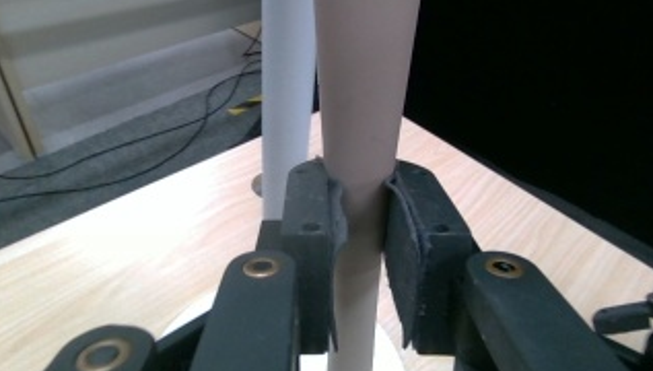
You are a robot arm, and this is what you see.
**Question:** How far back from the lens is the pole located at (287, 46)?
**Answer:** 152 mm, roughly.

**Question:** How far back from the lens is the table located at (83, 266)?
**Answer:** 421 mm, roughly.

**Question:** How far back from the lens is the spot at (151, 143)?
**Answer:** 1644 mm, roughly.

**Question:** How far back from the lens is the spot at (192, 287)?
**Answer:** 421 mm, roughly.

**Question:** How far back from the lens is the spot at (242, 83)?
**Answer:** 2026 mm, roughly.

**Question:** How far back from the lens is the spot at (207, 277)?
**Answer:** 431 mm, roughly.

